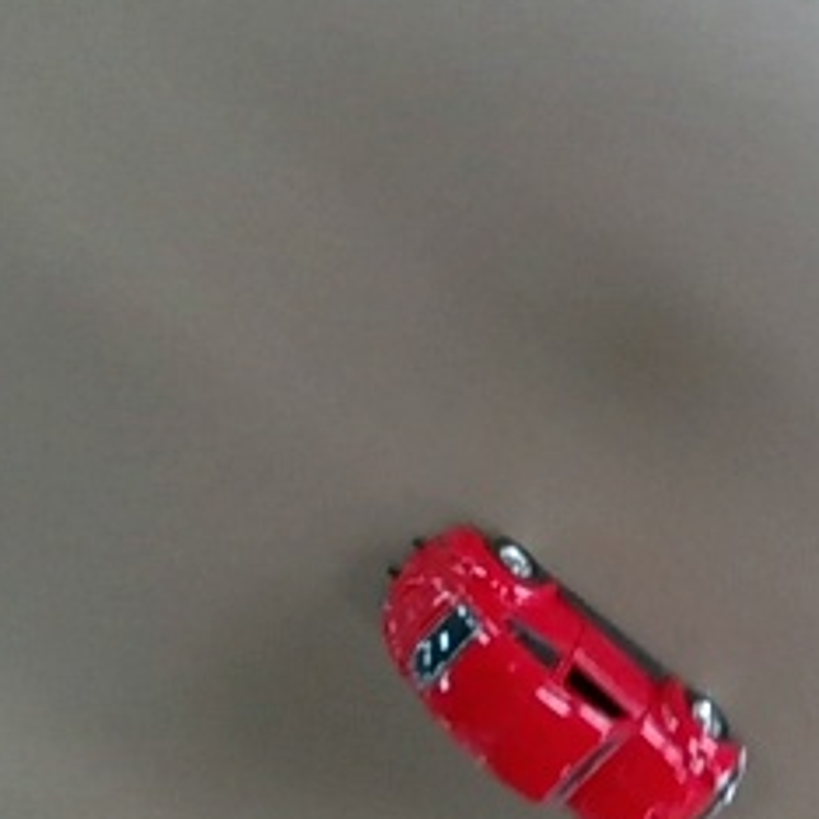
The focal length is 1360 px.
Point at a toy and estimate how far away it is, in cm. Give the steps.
Pixel: (582, 722)
Opposite edges: (491, 773), (612, 623)
Span in pixels = √((612 - 491)² + (773 - 623)²) = 193 px
Physical span ≈ 5.0 cm
Distance = focal length × physical span / span in pixels = 1360 × 5.0 / 193 = 35.2 cm
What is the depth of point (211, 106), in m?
0.355
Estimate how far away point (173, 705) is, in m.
0.421
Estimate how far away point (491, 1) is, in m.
0.335
